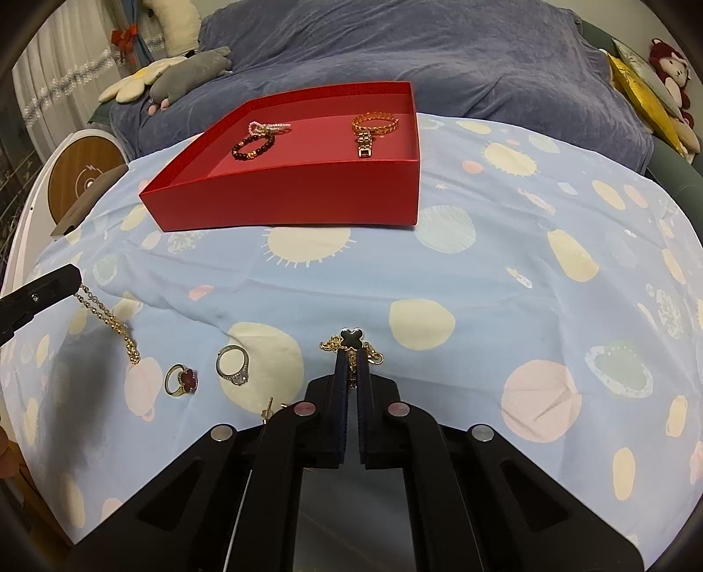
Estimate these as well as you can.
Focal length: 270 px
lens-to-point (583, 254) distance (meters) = 0.147
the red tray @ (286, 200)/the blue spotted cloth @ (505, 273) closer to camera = blue spotted cloth
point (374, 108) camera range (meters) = 0.309
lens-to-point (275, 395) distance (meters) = 0.123
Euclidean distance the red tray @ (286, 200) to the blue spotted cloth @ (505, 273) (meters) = 0.152
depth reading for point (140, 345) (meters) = 0.146
